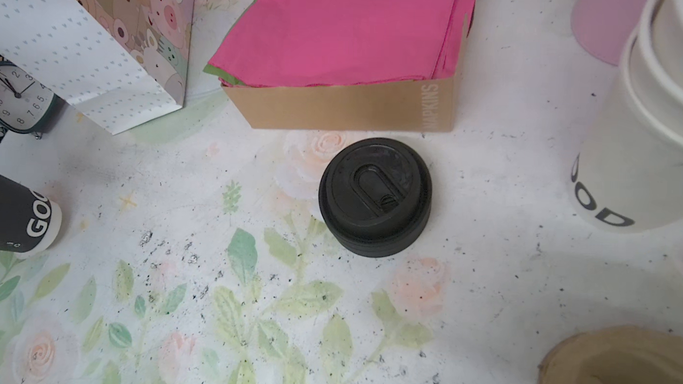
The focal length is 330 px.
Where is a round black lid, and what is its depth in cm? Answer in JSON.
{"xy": [374, 190], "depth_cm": 25.0}
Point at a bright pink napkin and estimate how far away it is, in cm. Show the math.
Location: (348, 18)
Opposite edges: (248, 9), (470, 9)
Apparent size = 470 - 248 = 222 px
Actual size ≈ 21.2 cm
Distance = focal length × actual size / apparent size = 330 × 21.2 / 222 = 31.5 cm
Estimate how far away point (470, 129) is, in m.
0.280
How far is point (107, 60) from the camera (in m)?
0.327
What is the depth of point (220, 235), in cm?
32.4
